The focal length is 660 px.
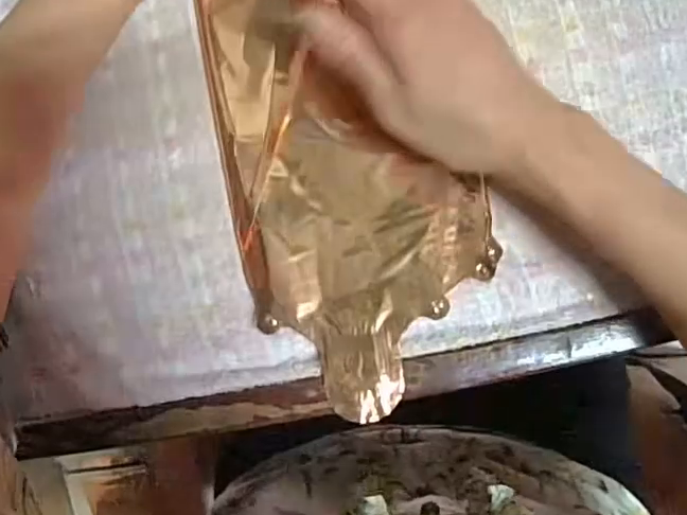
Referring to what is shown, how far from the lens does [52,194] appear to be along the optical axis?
13.52 inches

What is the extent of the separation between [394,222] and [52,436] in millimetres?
225

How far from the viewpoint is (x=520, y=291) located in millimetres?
343

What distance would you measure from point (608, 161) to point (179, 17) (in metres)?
0.24

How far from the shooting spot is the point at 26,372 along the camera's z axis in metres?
0.34

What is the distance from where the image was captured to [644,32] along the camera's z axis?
344 millimetres

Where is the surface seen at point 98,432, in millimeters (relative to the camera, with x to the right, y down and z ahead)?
(-137, 96, 338)

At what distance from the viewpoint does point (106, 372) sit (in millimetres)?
338

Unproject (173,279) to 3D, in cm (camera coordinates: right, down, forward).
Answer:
(-9.1, 1.1, 34.5)

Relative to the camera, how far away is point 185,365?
340mm

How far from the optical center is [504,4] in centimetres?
34.6

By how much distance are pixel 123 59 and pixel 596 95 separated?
26.6cm

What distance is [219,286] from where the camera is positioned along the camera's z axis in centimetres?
34.5

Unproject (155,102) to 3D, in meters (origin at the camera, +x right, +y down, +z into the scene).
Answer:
(-0.103, -0.087, 0.344)

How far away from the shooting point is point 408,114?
296 millimetres
